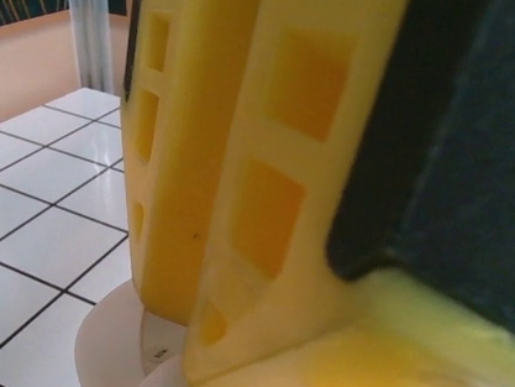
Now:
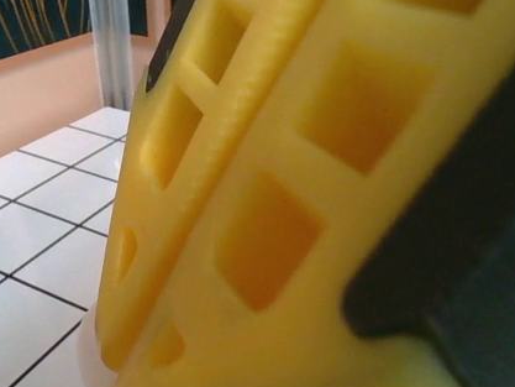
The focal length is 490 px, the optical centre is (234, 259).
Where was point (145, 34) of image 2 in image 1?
[124, 13]
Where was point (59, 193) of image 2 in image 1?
[33, 172]
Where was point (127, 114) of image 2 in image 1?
[107, 97]
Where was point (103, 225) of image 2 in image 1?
[78, 205]
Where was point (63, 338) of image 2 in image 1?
[35, 316]
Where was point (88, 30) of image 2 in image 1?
[65, 7]
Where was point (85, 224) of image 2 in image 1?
[60, 203]
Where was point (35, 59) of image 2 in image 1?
[9, 35]
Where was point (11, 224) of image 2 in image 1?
out of view
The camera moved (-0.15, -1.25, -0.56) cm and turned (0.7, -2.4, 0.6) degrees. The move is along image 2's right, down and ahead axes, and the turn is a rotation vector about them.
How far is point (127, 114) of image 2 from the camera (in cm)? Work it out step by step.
Match in image 1: (107, 97)
Lens distortion: small
Without the rotation = (107, 97) rotated by (-0.7, 2.4, -0.6) degrees = (128, 106)
Parallax in y = 106 - 114 = -8 px, too small to triangulate
Estimated depth ≈ 79.0 cm
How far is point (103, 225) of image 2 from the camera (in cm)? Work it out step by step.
Match in image 1: (78, 205)
Lens distortion: small
Without the rotation = (78, 205) rotated by (-0.7, 2.4, -0.6) degrees = (100, 213)
Parallax in y = 213 - 225 = -12 px
Pixels from centre = 213 - 259 = -46 px
Depth = (focal length × move down - pixels from centre × move ahead) / parallax = (490 × (-1.25) - (-46) × (-0.56)) / (-12) = (-612.5 - 25.76) / (-12) = -638.26 / (-12) = 53.2 cm
